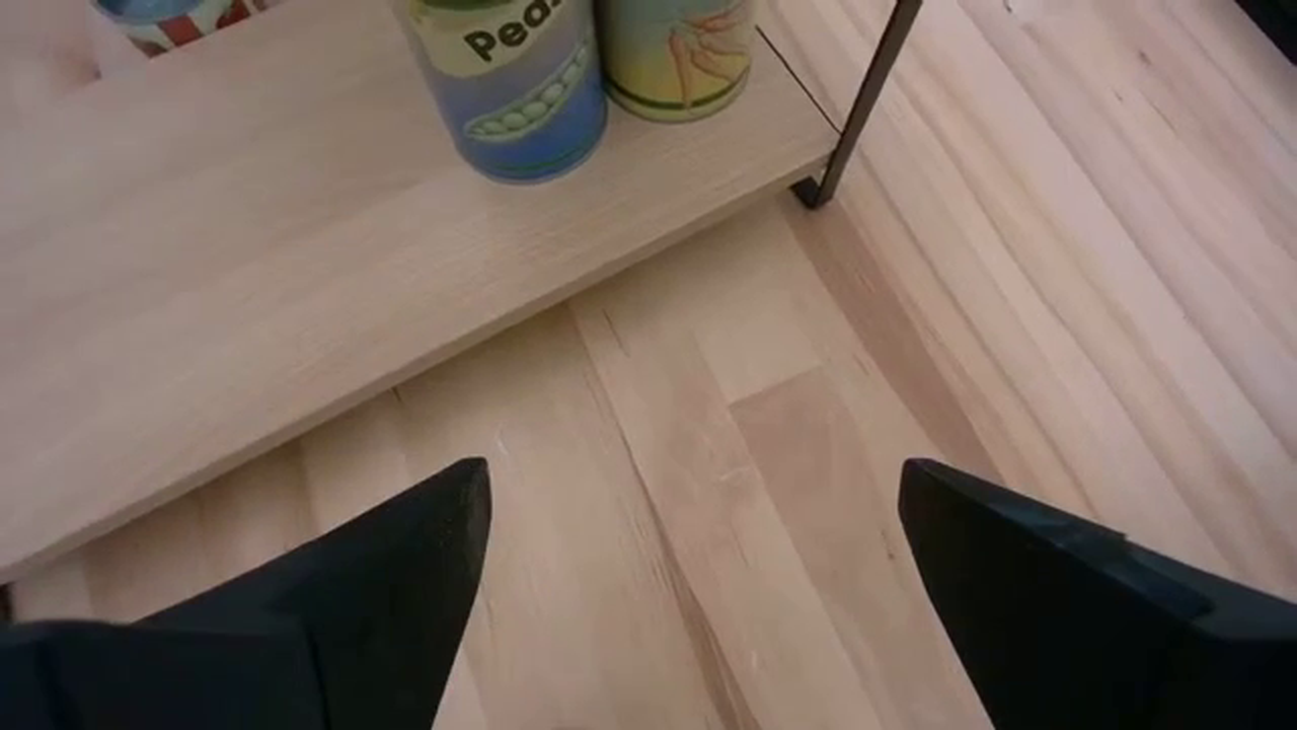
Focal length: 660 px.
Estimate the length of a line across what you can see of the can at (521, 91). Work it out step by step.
Real size ≈ 6.1 cm
Edges: (432, 91), (600, 91)
Apparent size = 600 − 432 = 168 px
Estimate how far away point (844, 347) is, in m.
0.291
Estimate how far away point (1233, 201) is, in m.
0.309
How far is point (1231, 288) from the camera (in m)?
0.295
